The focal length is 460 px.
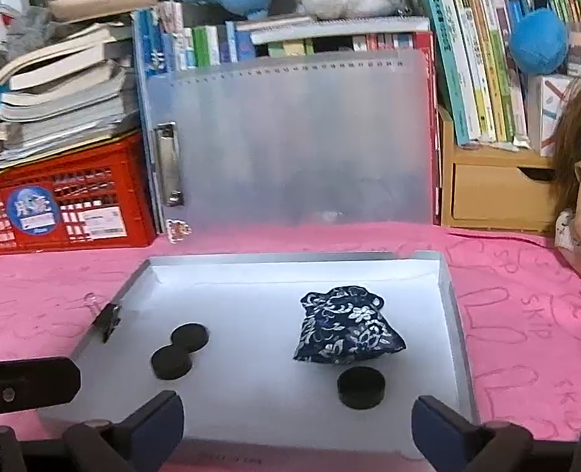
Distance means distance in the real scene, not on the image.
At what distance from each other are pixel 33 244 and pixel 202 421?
0.475 metres

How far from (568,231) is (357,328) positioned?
0.874 feet

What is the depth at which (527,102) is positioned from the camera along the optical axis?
51.4cm

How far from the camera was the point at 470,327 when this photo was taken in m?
0.366

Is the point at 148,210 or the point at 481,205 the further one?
the point at 148,210

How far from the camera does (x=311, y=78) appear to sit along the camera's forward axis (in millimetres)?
491

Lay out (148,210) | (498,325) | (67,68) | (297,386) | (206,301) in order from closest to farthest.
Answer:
(297,386), (498,325), (206,301), (67,68), (148,210)

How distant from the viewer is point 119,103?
0.510 m

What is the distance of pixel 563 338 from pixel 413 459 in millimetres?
199

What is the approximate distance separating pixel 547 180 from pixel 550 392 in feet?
0.970

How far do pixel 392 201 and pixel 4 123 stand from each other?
1.687 feet

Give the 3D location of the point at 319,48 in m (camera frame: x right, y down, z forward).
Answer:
(0.033, -0.226, 0.521)

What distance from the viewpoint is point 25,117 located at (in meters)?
0.523

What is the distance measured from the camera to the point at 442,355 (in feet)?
1.100

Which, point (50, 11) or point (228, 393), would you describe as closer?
point (228, 393)

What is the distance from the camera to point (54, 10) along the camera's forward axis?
1.676ft

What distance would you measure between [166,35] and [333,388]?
425 mm

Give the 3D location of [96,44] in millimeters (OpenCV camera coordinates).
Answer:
(-226, -230, 476)

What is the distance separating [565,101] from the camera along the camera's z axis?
0.452 m

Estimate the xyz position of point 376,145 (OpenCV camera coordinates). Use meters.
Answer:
(0.095, -0.103, 0.506)

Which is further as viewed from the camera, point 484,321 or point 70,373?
point 484,321

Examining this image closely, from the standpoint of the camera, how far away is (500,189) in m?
0.505

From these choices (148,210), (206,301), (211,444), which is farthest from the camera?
(148,210)
